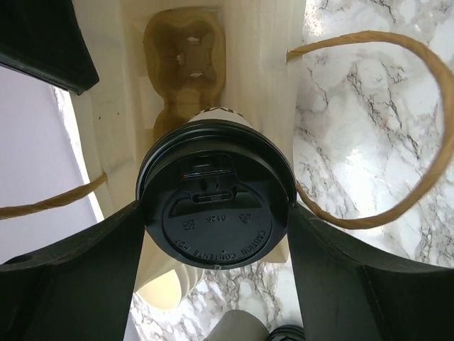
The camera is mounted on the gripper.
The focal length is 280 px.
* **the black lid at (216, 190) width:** 7.7 cm.
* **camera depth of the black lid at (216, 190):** 13.4 cm.
